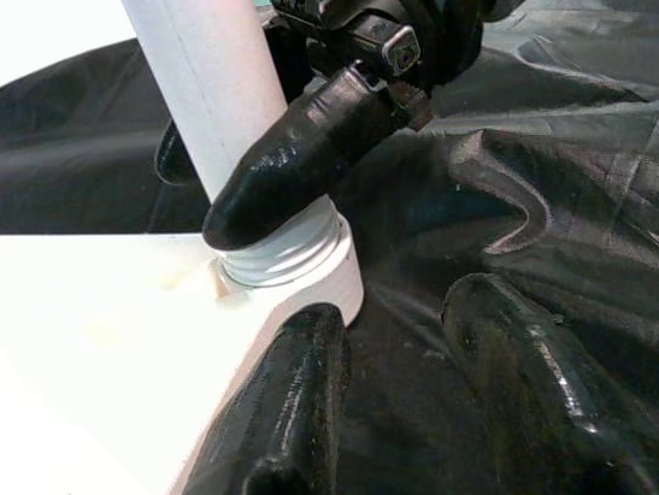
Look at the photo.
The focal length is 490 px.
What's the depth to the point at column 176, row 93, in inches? ~5.9 in
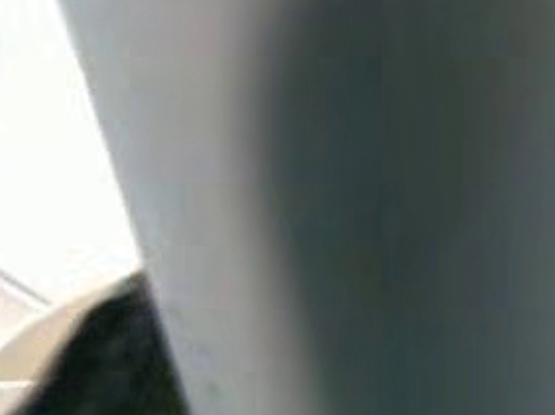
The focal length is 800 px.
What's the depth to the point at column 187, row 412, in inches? ~2.6 in
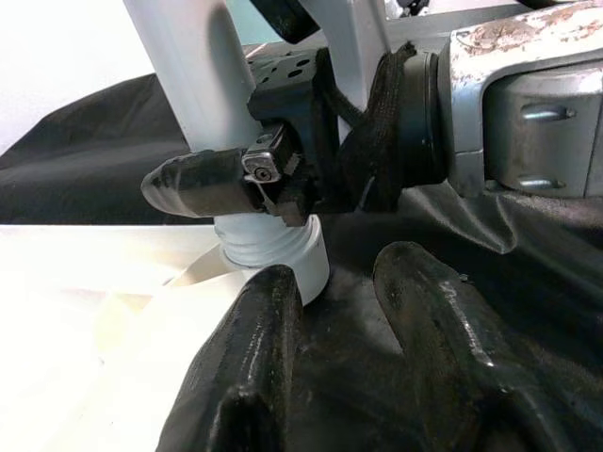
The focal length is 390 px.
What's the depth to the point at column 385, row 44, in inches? ~4.9 in
